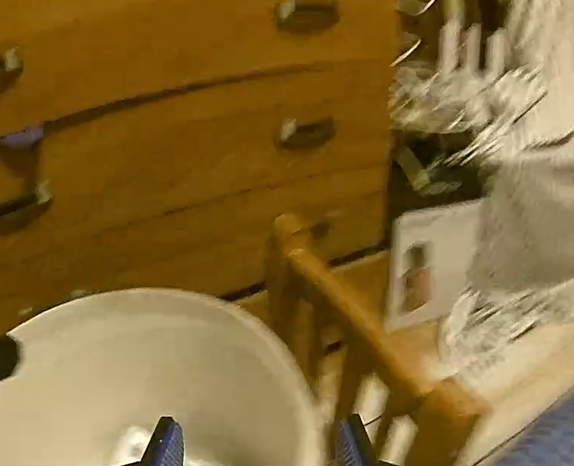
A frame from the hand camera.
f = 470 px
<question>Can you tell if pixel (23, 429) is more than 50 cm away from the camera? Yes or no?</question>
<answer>no</answer>
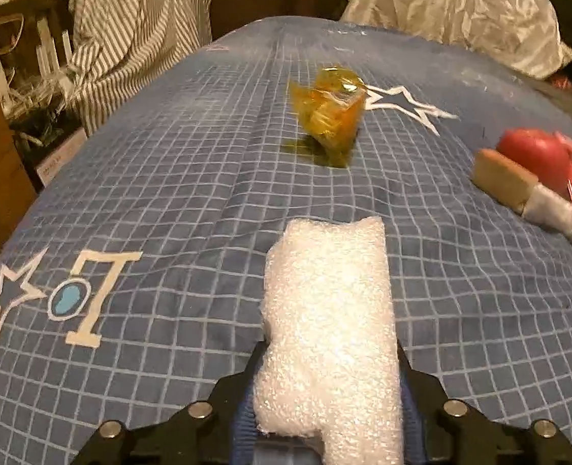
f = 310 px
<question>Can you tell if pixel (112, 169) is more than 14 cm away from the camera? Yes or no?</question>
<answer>yes</answer>
